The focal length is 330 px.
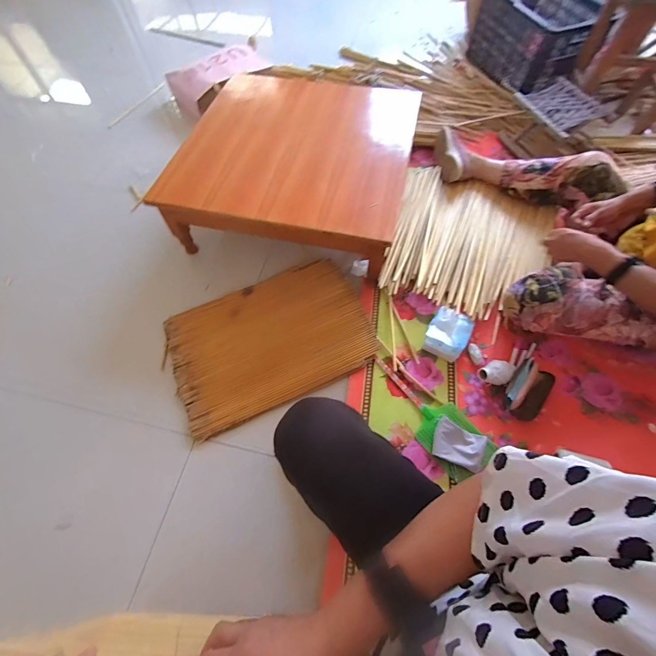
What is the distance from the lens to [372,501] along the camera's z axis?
0.397 meters

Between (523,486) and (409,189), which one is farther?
(409,189)

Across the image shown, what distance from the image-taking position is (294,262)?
1164 mm

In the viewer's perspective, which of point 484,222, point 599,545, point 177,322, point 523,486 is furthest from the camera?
point 484,222

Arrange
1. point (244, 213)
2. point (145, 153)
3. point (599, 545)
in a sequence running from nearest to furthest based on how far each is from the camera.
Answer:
1. point (599, 545)
2. point (244, 213)
3. point (145, 153)

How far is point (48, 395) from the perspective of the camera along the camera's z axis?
1.080 m

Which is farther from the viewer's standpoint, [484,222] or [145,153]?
[145,153]

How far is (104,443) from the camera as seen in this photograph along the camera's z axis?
44.14 inches

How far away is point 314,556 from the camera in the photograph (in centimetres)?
74.8

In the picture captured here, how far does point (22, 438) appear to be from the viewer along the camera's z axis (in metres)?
1.013

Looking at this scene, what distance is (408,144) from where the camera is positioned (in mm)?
1048

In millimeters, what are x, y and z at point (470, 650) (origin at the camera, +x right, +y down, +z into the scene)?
(102, 233, 237)

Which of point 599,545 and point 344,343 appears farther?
point 344,343

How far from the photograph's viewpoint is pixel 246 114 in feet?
3.877

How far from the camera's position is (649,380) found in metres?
0.963

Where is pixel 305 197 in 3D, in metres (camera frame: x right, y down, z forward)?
(-0.065, -0.377, 0.950)

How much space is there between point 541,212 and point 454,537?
4.307ft

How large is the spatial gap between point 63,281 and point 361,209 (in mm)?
1162

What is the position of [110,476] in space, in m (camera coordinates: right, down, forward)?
(-0.724, 0.493, 1.094)

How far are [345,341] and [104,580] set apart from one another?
99.6 cm

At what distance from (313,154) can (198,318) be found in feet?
2.022

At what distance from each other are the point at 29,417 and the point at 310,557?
978mm

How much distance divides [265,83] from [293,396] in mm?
1172
